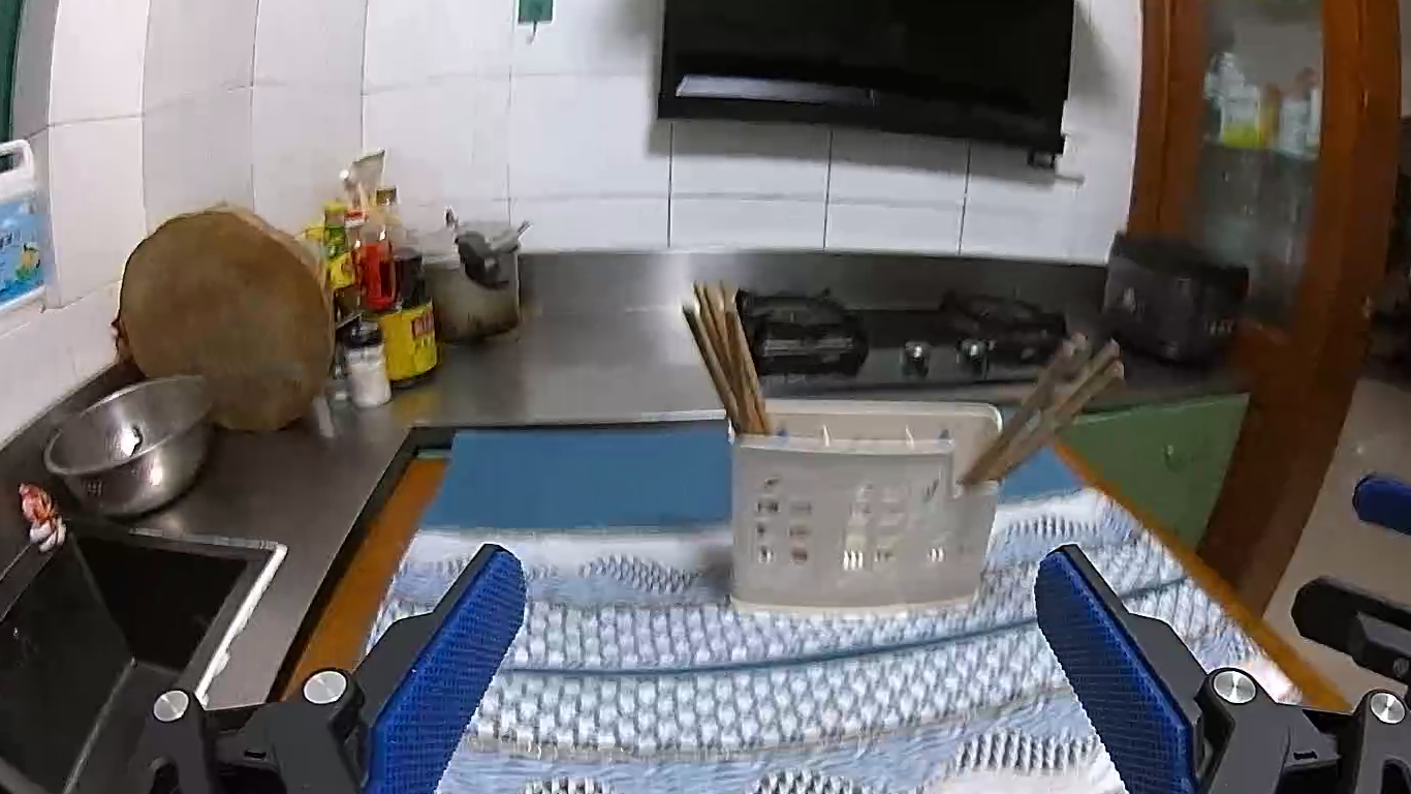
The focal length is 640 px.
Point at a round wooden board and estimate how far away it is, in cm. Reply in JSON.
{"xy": [265, 314], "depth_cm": 60.7}
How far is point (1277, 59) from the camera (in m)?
0.99
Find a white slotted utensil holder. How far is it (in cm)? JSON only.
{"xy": [851, 506], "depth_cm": 41.7}
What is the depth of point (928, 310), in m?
1.39
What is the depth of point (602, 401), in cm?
84.8
